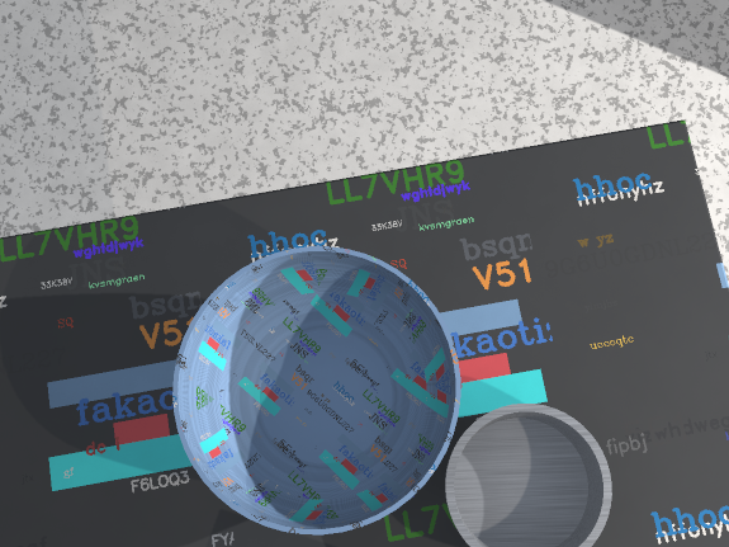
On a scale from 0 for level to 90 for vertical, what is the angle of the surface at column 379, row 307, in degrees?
51
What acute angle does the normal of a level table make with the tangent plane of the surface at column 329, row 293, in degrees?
40
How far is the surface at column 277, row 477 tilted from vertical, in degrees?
44
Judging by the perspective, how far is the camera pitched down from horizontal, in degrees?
77
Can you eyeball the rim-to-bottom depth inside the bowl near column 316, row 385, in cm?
6.4
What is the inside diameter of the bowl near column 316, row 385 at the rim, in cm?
15.0
